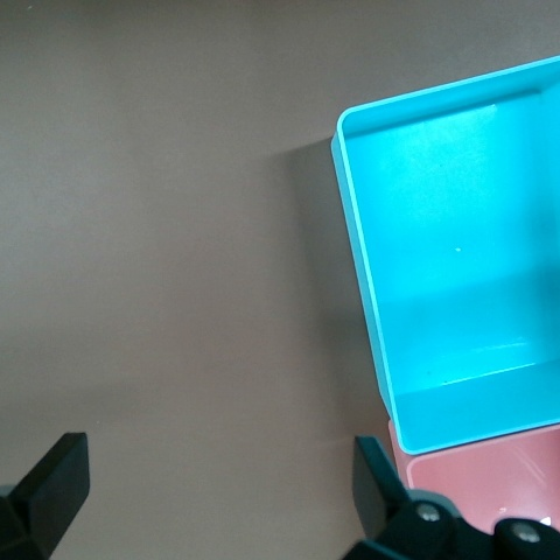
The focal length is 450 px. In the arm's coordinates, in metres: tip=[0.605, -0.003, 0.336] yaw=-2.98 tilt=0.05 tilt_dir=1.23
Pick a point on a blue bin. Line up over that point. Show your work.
Blue bin: at (483, 183)
Spot straight below the gripper: (248, 288)
Offset right in the image ≈ 0.251 m
Offset up in the image ≈ 0.111 m
Image right, in the arm's axes = (cos(yaw), sin(yaw)) = (cos(-2.98), sin(-2.98)) = (-0.987, -0.161)
Image up, in the arm's axes = (-sin(yaw), cos(yaw)) = (0.161, -0.987)
Move = offset right · image right + offset up · image up = 0.251 · (-0.987, -0.161) + 0.111 · (0.161, -0.987) = (-0.230, -0.150) m
Goal = tip + move = (0.605, -0.003) + (-0.230, -0.150) = (0.375, -0.153) m
Length of the move = √((-0.230)² + (-0.150)²) = 0.275 m
Already lined up (within 0.02 m)? 0.275 ≥ 0.02, so no
